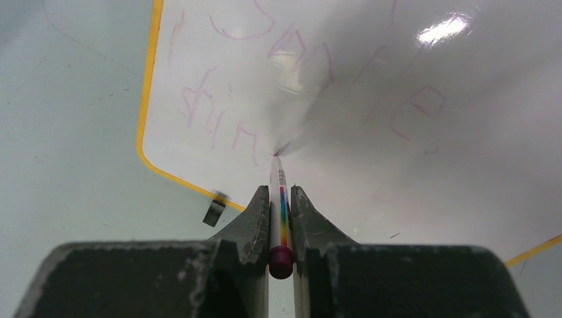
Pixel (212,162) or pixel (374,104), farther from camera? Tell me briefly.
Pixel (212,162), by depth.
Give me the depth of pixel (454,134). (Unit: mm) Tell me briefly.
190 mm, roughly.
For this image, determine the depth of pixel (398,132). (Unit: mm) Tell me briefly.
196 mm, roughly.
How far away from the viewer does pixel (250,113) sit, in mm? Tell me briefly.
206 mm from the camera.
Tell me how far into the scene pixel (430,121) sits, measured from the camera. (Unit: mm) Answer in a sentence.
The depth is 187 mm.
Estimate depth: pixel (273,102). (Unit: mm) Tell me briefly.
Estimated at 197 mm.
Estimate, in the real 3D scene, the distance from pixel (212,162) to pixel (430,121). (Unit: mm) Tell me briefly.
Close to 169 mm.
